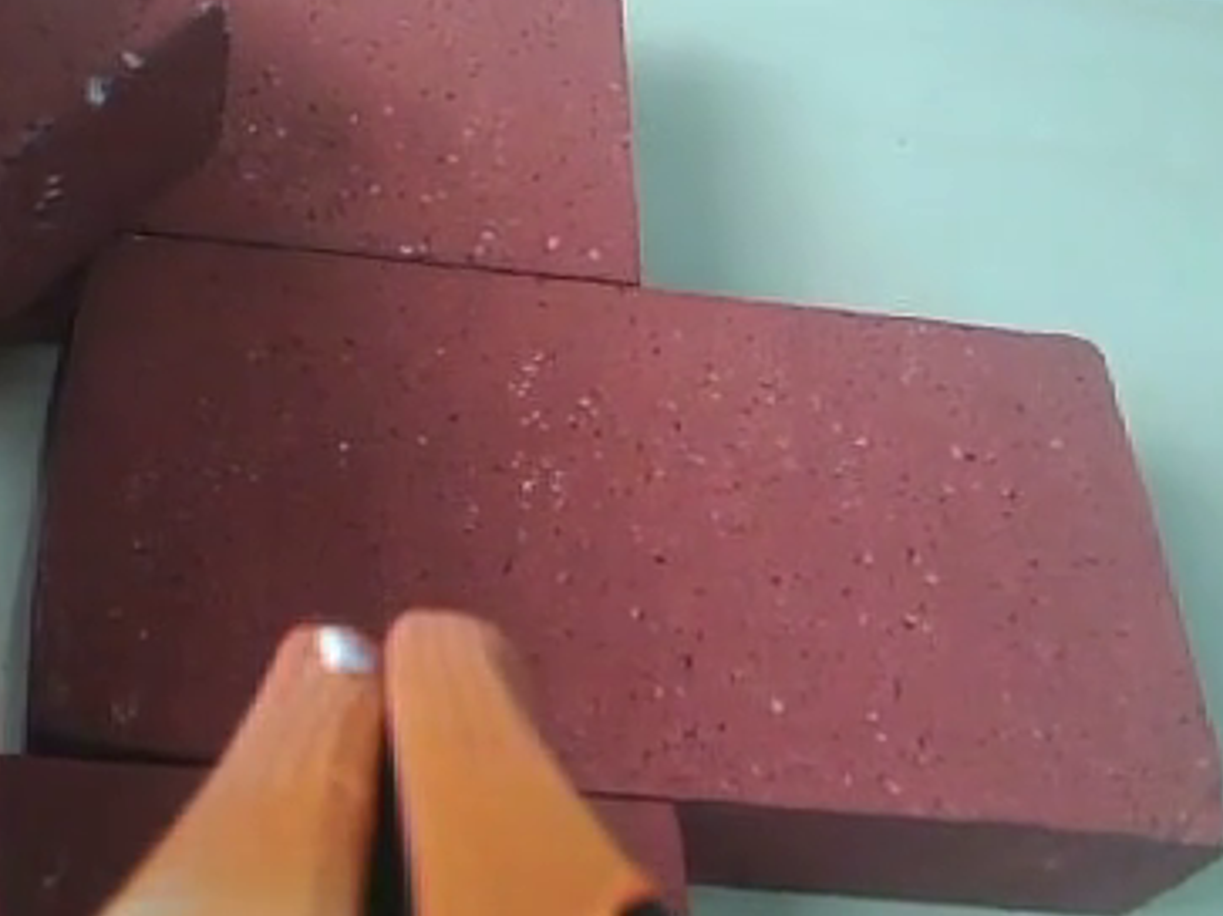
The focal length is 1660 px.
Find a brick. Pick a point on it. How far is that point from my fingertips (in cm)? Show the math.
Where the fingertips would meet: at (391, 748), depth ≈ 12.0 cm
Brick: at (820, 564), depth ≈ 34.8 cm
Forward = object depth − fingertip depth = 34.8 − 12.0 = 22.8 cm
Right of the fingertips ≈ 8.9 cm
Down from the fingertips ≈ 2.2 cm
Distance = √(forward² + right² + down²) = √(22.8² + 8.9² + 2.2²) = 24.6 cm
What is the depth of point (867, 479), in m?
0.363
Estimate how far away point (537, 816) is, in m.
0.089
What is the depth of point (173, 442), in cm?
34.3
